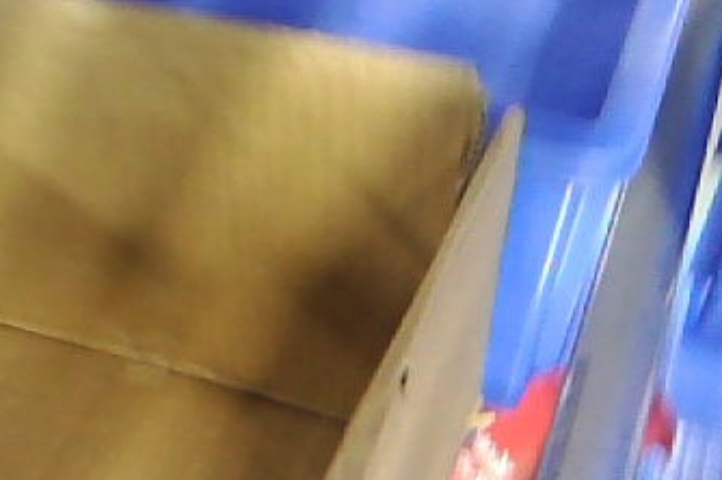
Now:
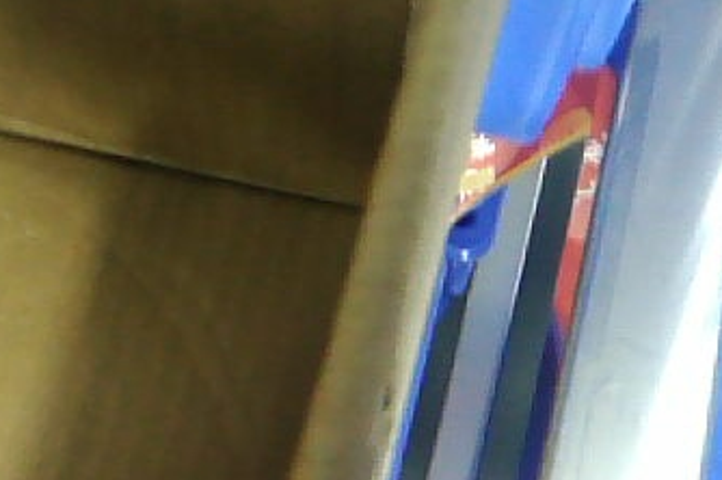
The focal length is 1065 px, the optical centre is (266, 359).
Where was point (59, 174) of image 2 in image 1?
[211, 396]
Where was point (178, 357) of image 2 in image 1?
out of view
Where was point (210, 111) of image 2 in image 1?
[311, 360]
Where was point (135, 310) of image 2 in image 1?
[250, 476]
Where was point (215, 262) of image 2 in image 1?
[302, 453]
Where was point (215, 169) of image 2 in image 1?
[306, 400]
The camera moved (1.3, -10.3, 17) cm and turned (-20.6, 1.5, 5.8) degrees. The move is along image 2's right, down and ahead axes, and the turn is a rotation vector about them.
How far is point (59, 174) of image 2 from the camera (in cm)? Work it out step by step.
Match in image 1: (211, 396)
Lens distortion: small
With the camera's turn undone = (211, 396) rotated by (20.6, -1.5, -5.8) degrees = (163, 8)
Disparity in y = 8 − 174 = -166 px
Pixels from centre = 8 − 359 = -351 px
Depth = (focal length × move down − pixels from centre × move ahead) ÷ disparity = (1065 × (-10.3) − (-351) × 17) ÷ (-166) = (-10969.5 − (-5967)) ÷ (-166) = -5002.5 ÷ (-166) = 30.1 cm
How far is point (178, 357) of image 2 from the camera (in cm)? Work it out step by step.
Match in image 1: out of view, so can't triangulate
Depth ≈ 28.5 cm
